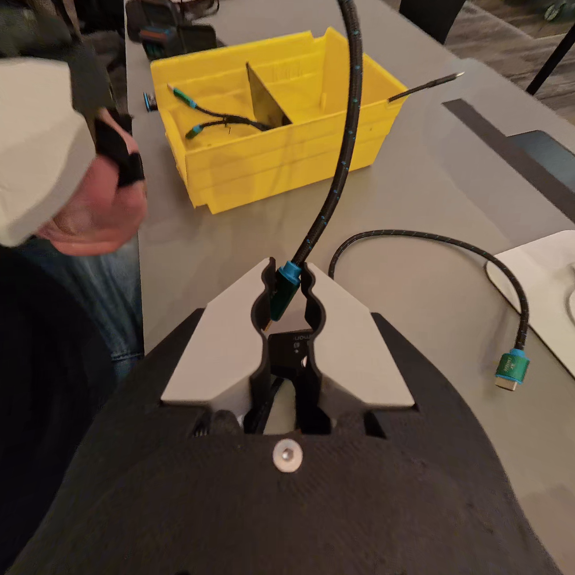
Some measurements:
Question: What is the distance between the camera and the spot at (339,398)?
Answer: Roughly 6.7 centimetres

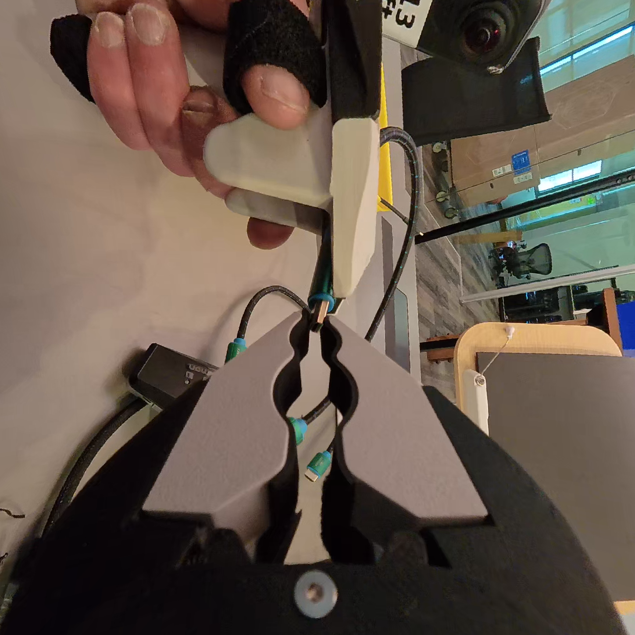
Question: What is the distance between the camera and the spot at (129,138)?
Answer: Roughly 16.4 centimetres

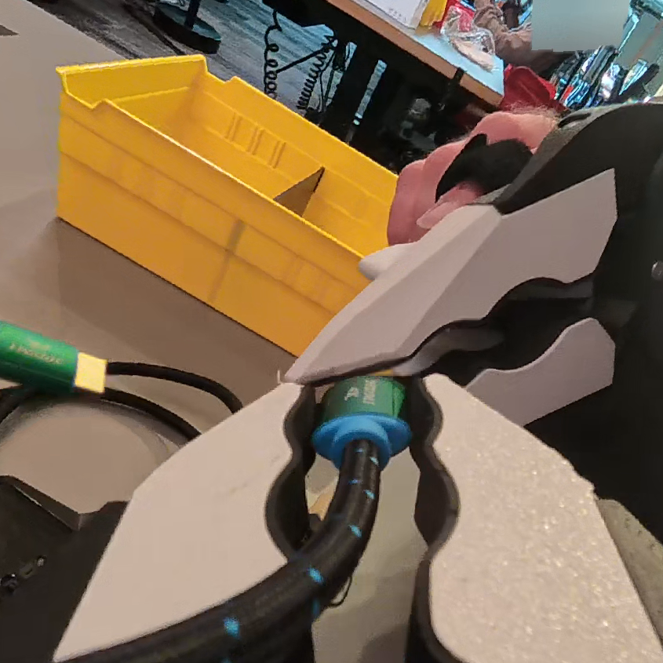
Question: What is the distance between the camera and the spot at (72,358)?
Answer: Roughly 21.2 centimetres

